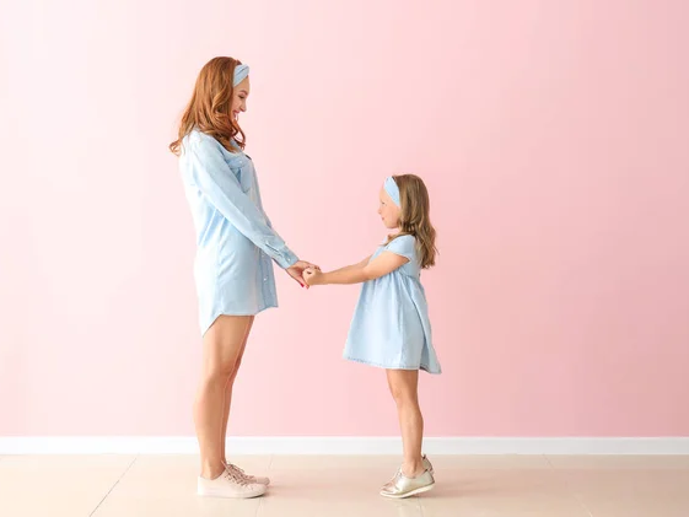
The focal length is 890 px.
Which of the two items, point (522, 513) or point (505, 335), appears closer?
point (522, 513)

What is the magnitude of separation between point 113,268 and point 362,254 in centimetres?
95

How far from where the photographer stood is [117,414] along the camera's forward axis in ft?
11.2

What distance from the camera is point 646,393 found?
343 cm

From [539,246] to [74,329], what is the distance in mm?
1809

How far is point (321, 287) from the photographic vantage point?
342 cm

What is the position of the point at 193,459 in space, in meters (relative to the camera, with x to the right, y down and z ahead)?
(-0.56, 0.75, 3.31)

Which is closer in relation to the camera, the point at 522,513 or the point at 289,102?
the point at 522,513

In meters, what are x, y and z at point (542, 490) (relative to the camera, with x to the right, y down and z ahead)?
(0.65, 0.77, 2.95)

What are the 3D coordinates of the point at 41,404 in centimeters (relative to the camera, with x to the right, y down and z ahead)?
(-116, 56, 341)

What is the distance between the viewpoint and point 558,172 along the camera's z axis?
3.40 m

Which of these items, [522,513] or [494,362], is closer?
[522,513]

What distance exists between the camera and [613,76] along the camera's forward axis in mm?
3387

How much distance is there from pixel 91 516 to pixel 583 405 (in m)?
1.86

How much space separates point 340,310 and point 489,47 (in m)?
1.14

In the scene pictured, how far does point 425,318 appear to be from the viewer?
2.87m

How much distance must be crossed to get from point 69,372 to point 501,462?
1.67 m

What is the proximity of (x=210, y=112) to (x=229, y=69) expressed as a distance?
0.15 m

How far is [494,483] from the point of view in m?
3.03

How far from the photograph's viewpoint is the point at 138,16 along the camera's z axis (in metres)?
3.36

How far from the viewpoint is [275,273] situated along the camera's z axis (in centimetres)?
342
